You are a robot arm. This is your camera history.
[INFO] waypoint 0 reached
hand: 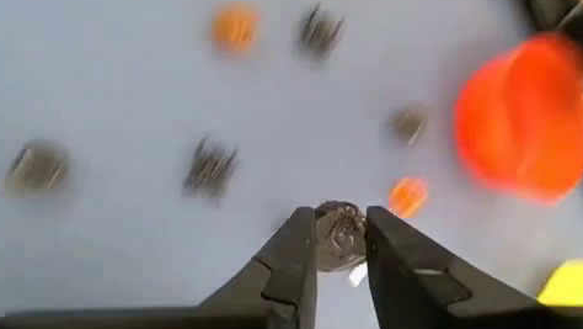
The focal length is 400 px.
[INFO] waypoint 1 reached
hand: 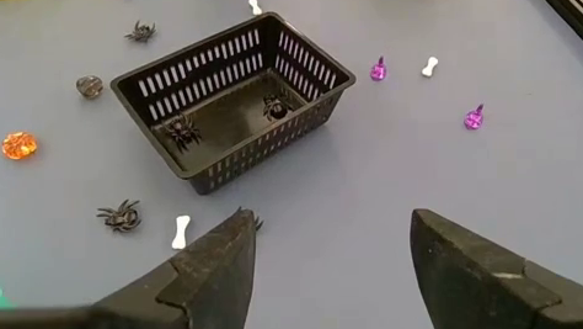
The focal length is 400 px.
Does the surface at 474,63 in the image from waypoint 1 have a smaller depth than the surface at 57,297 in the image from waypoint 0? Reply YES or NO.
NO
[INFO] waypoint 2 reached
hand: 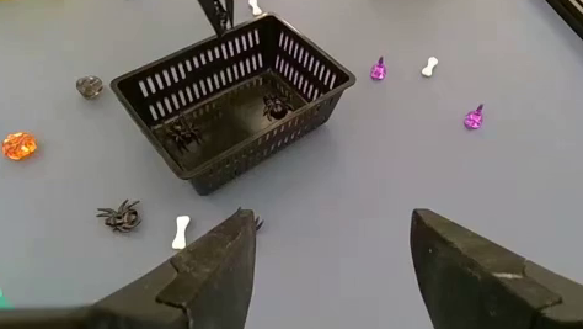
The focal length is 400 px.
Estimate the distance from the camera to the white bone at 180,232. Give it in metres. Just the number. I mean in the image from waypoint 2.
0.285
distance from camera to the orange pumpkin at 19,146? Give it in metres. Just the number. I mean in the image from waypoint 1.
0.321
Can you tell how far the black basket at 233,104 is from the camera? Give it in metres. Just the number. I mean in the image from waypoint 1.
0.361
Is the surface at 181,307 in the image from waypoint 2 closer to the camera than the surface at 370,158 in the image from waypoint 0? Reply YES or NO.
YES
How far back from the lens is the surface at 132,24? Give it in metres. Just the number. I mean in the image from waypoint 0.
0.209
